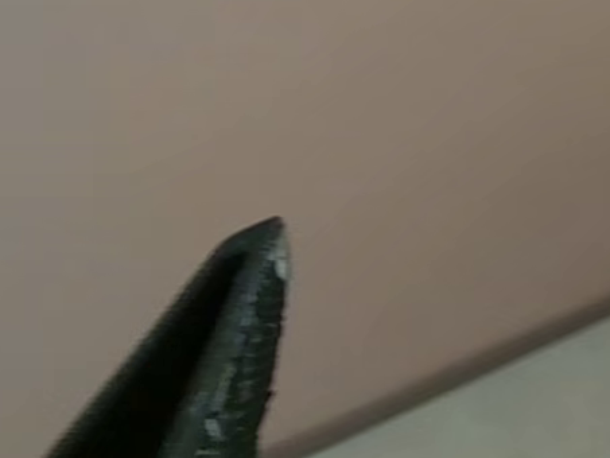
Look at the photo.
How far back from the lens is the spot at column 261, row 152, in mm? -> 884
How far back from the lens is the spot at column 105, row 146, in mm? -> 826
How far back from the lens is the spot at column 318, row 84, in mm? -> 859
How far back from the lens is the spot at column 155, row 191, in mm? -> 871
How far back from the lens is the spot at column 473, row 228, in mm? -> 1037
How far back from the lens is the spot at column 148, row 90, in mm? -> 810
